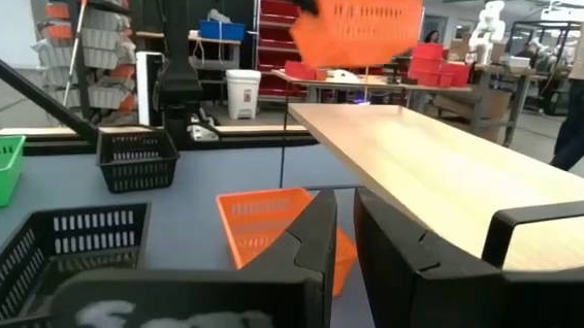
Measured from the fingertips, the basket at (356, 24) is 33.3 cm away.
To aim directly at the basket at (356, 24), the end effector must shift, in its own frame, up.
